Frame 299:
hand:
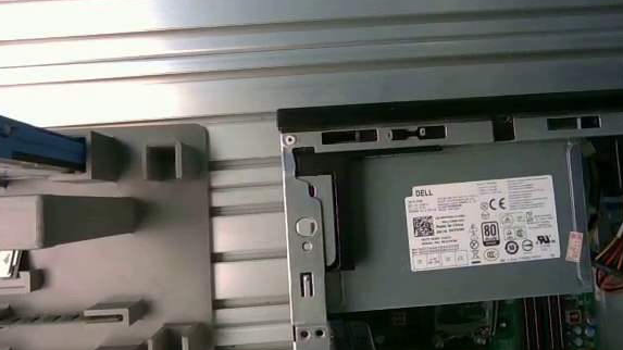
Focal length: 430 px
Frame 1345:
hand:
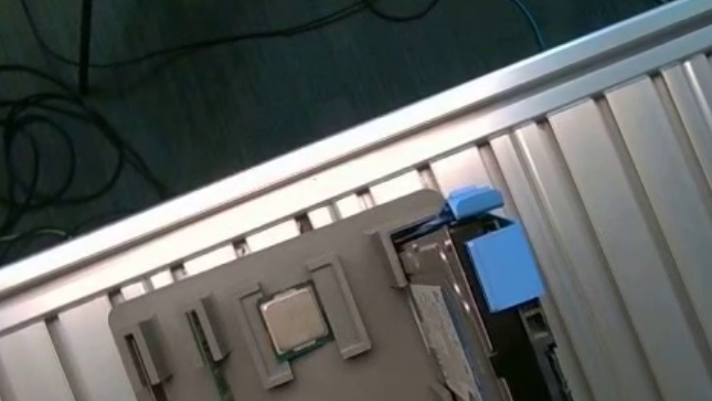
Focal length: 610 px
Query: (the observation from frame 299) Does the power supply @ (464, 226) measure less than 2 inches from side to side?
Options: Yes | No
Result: No
